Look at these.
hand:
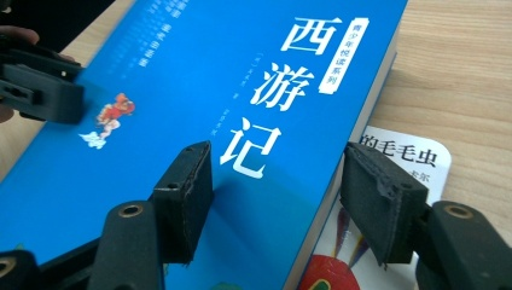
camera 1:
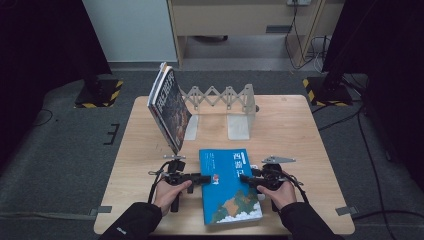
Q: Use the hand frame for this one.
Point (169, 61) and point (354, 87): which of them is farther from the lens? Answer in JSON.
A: {"estimate": "point (169, 61)"}
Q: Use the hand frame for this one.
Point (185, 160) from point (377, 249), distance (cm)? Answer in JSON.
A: {"estimate_cm": 6.2}
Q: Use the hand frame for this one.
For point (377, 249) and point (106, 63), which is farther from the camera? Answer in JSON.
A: {"estimate": "point (106, 63)"}
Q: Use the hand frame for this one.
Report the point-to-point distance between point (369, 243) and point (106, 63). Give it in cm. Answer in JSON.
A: {"estimate_cm": 19.0}
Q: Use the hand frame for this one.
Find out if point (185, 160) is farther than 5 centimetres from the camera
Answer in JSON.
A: {"estimate": true}
